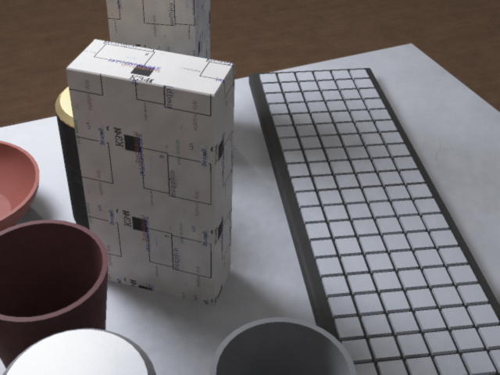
Q: Please determine how far apart the box located at (157, 165) and the keyboard located at (373, 229) are. Report lengths in cm. Number only.
A: 19.5
Q: Please determine how far apart pixel (87, 319) and pixel (16, 64) are. Report lengths in cm. Number only.
A: 182.9
Q: Please determine how far apart pixel (437, 226) and pixel (200, 13) are. Report lengths in cm. Number only.
A: 25.2
Q: Please determine how far apart pixel (294, 230) and pixel (387, 200) are. Report lengths in cm. Number only.
A: 8.5
Q: Is the keyboard located at (373, 229) further away from the camera than pixel (106, 17)? (Y/N)
A: N
Q: Range to the box located at (157, 165) in cm? Number only.
A: 43.7
Q: What's the distance to pixel (387, 200) from the camera position in cm? Number only.
A: 57.8
Q: What's the range from the camera to pixel (87, 319) in cm? Number only.
A: 39.1
